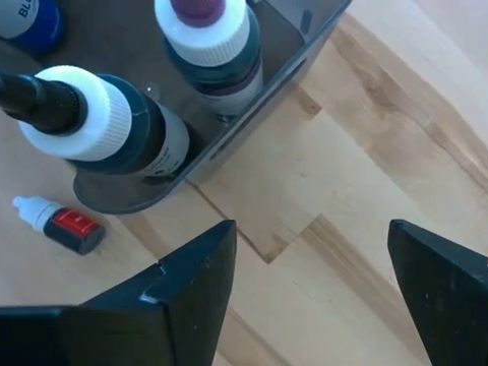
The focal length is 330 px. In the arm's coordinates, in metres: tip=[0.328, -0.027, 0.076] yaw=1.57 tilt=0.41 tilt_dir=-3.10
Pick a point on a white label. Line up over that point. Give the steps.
White label: at (18, 18)
Going straight down, the gripper lands at: (310, 222)
Offset right in the picture ~ -0.143 m
Offset up in the picture ~ 0.101 m
Picture right, in the arm's axes = (cos(yaw), sin(yaw)) = (cos(1.57), sin(1.57)) = (0.001, 1.000)
Picture up, in the arm's axes = (-sin(yaw), cos(yaw)) = (-1.000, 0.001)
Move = offset right * picture right + offset up * picture up = -0.143 * (0.001, 1.000) + 0.101 * (-1.000, 0.001) = (-0.101, -0.143) m
Target = tip + move = (0.328, -0.027) + (-0.101, -0.143) = (0.227, -0.170) m
Distance to move = sqrt((-0.101)**2 + (-0.143)**2) = 0.175 m
Already lined up (within 0.02 m)? 0.175 >= 0.02, so no
